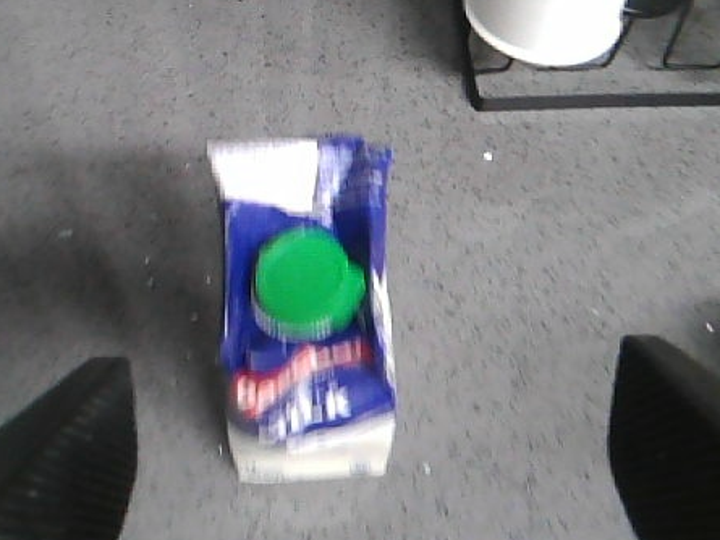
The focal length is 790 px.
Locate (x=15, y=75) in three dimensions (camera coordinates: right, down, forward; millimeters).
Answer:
(-226, -129, 527)

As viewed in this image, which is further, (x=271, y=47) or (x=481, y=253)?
(x=271, y=47)

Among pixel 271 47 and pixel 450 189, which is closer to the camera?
pixel 450 189

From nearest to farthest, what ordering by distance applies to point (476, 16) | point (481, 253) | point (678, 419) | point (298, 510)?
point (678, 419) < point (298, 510) < point (476, 16) < point (481, 253)

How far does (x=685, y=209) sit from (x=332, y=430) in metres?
0.308

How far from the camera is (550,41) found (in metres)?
0.431

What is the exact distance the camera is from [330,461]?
38.3cm

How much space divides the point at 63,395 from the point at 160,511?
0.342 meters

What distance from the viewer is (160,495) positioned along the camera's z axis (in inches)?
16.45

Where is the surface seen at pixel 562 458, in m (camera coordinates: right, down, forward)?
(0.109, 0.100, 0.434)

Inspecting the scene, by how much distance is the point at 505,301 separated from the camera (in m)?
0.472

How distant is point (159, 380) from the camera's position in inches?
17.42

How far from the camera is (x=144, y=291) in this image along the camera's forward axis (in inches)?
18.28

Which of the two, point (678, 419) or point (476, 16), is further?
point (476, 16)

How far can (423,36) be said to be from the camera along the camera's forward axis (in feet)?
1.823

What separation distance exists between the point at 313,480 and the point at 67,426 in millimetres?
346

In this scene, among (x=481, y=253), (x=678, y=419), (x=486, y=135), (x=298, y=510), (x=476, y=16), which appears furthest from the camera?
(x=486, y=135)

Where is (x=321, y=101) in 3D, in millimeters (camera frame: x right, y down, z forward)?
(-26, -114, 527)

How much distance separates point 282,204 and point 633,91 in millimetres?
358

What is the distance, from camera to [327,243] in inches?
10.45

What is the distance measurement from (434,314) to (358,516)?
118 mm

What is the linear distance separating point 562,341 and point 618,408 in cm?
36.8

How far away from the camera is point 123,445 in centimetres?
10.3
